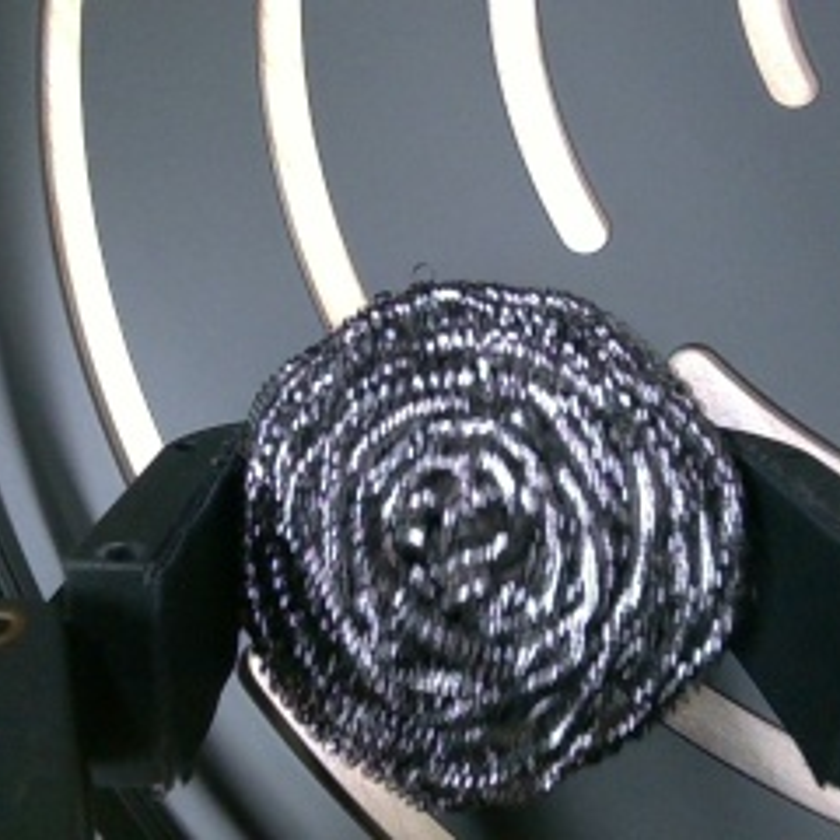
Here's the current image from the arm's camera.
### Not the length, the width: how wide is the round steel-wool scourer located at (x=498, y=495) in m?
Roughly 0.048 meters.

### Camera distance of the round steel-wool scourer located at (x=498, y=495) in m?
Roughly 0.067 meters.

